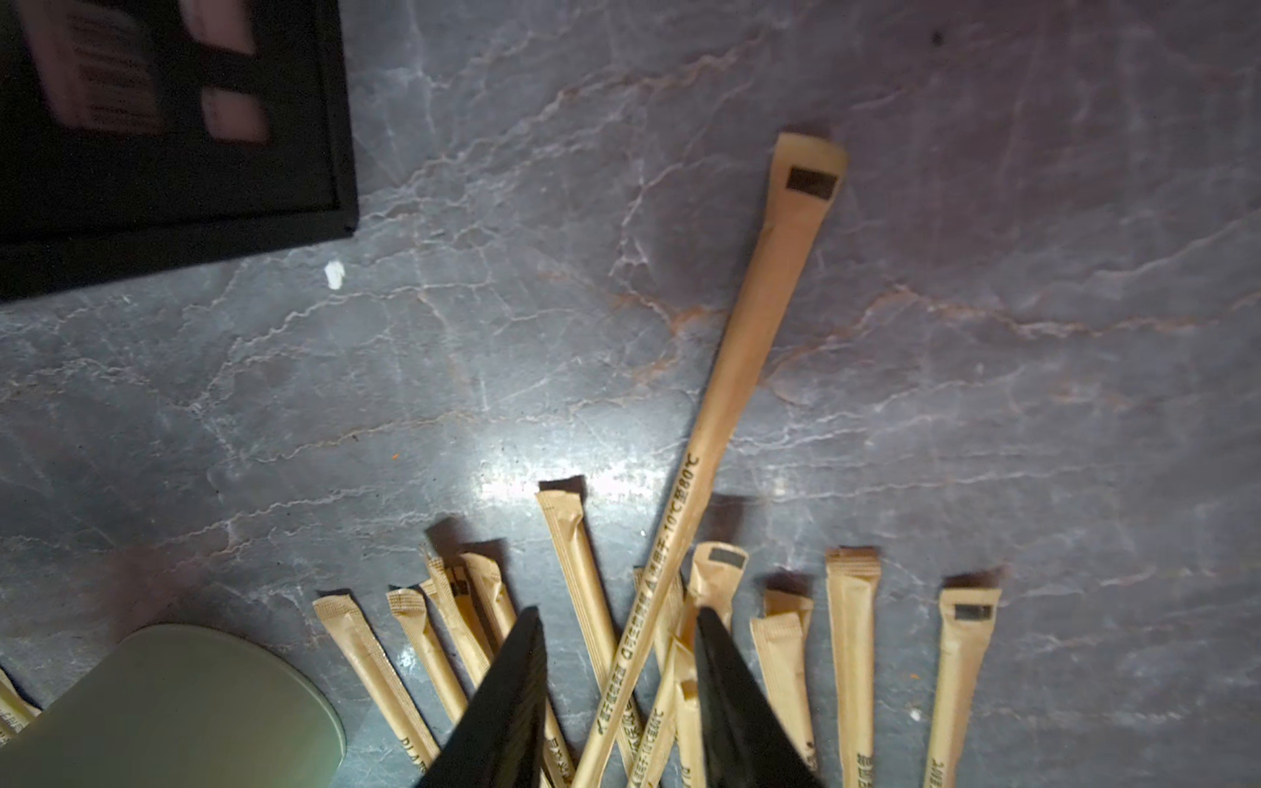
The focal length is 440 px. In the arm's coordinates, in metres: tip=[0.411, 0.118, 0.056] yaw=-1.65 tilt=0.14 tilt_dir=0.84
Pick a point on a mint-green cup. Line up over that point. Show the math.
Mint-green cup: at (194, 710)
Where the gripper would land: (642, 505)
Gap right in the image: about -0.160 m
Gap up in the image: about -0.081 m
Image right, in the arm's axes = (cos(yaw), sin(yaw)) = (cos(-1.65), sin(-1.65)) = (-0.079, -0.997)
Image up, in the arm's axes = (-sin(yaw), cos(yaw)) = (0.997, -0.079)
Move = gap right * image right + gap up * image up = -0.160 * (-0.079, -0.997) + (-0.081) * (0.997, -0.079) = (-0.068, 0.166) m
Target = tip + move = (0.411, 0.118) + (-0.068, 0.166) = (0.343, 0.284) m
Distance to move = sqrt((-0.068)^2 + 0.166^2) = 0.179 m
Lined up to begin with (within 0.02 m)? 0.179 >= 0.02, so no
